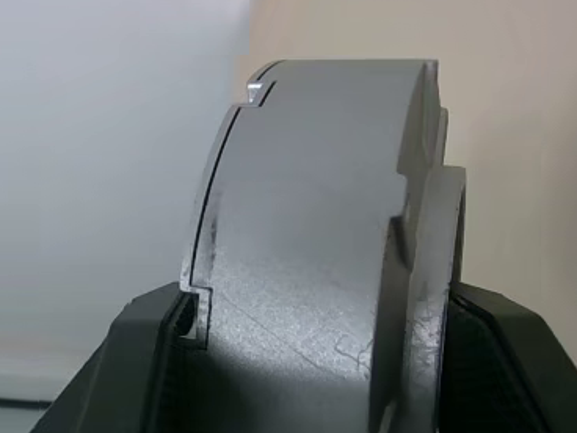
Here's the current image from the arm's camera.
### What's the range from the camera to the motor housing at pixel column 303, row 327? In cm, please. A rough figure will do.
It's roughly 8 centimeters from the lens.

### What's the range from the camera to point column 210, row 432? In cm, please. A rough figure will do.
It's roughly 8 centimeters from the lens.

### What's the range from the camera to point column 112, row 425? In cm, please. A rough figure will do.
It's roughly 6 centimeters from the lens.

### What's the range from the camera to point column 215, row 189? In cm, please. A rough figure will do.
It's roughly 9 centimeters from the lens.

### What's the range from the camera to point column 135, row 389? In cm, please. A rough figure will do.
It's roughly 7 centimeters from the lens.

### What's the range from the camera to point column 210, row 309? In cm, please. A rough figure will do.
It's roughly 8 centimeters from the lens.

